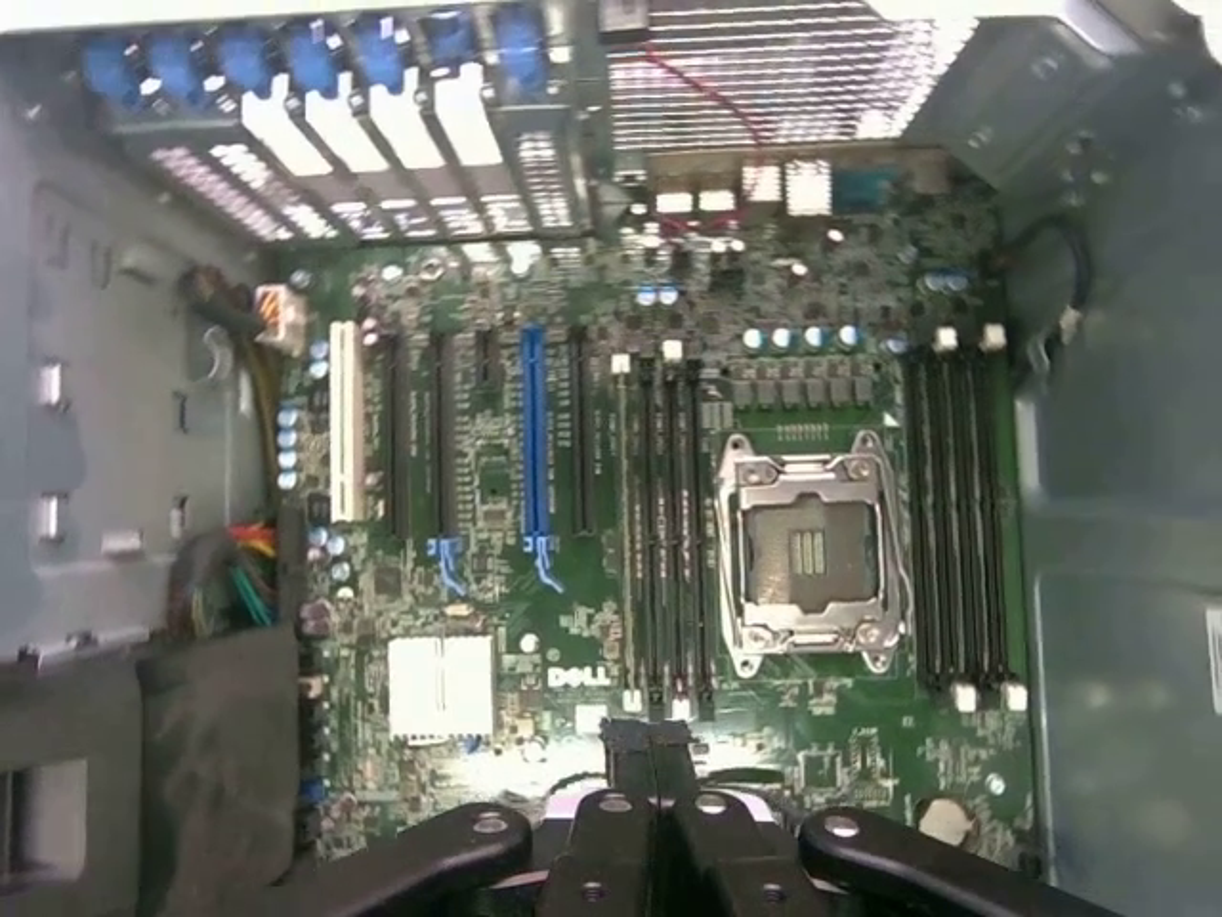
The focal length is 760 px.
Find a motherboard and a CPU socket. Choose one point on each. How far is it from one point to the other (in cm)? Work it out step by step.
Motherboard: pixel (663, 472), depth ≈ 32.6 cm
CPU socket: pixel (816, 581), depth ≈ 31.8 cm
Difference across the image ≈ 7.9 cm
Depth difference = 32.6 - 31.8 = 0.8 cm
Total distance = √(difference across the image² + depth difference²) = √(7.9² + 0.8²) = 7.9 cm
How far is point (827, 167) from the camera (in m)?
0.305
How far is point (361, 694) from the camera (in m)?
0.326
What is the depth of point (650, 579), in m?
0.318
